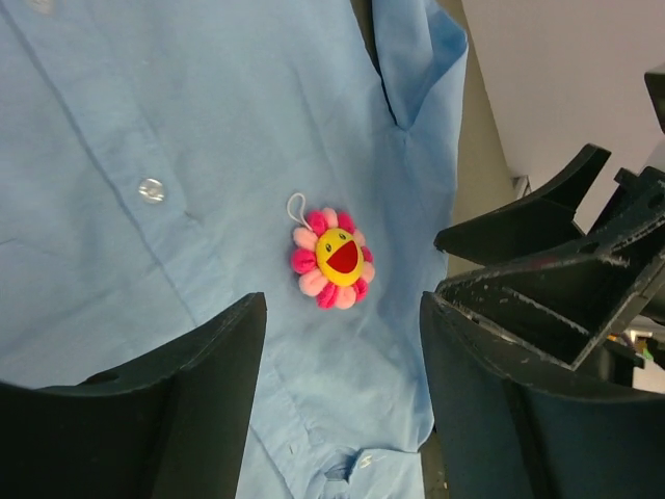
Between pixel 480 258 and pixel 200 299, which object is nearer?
pixel 200 299

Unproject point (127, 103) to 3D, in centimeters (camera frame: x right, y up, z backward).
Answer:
(-9.6, 6.7, -18.4)

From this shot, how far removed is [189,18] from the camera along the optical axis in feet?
0.681

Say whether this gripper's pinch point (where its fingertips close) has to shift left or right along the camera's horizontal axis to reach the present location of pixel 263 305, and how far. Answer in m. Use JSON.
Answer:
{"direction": "left", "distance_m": 0.027}

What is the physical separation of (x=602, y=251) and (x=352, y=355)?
0.578 ft

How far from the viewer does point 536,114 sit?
0.528 meters

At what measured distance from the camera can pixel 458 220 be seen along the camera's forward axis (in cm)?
45.1

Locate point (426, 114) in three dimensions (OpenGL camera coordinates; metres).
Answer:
(0.069, 0.106, -0.317)

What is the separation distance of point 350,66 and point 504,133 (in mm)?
342

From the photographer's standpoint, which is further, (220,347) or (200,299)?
(200,299)

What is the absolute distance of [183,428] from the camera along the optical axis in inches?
2.88

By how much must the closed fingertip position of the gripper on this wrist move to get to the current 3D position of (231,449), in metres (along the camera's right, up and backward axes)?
(-0.028, -0.032, 0.046)

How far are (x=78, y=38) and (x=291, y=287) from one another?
166mm

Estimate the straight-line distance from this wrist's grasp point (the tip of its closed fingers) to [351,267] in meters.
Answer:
0.128

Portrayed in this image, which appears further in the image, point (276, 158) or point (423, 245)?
point (423, 245)

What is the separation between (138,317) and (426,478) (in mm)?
324

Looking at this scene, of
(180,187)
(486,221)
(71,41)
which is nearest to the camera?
(71,41)

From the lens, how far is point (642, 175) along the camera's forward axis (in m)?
0.222

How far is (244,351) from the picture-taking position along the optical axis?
0.115 meters

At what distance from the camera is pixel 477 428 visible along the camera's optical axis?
82 millimetres

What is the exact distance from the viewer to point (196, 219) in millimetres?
210

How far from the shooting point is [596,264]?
19.7 centimetres

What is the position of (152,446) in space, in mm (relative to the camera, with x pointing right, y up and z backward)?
(-29, -30, -62)

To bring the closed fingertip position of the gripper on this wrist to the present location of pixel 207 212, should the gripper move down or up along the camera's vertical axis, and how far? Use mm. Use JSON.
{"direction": "up", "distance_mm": 39}

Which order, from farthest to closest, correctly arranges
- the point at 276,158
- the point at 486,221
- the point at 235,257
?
the point at 486,221 → the point at 276,158 → the point at 235,257

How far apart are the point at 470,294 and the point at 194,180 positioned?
16.0 centimetres

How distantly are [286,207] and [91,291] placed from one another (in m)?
0.120
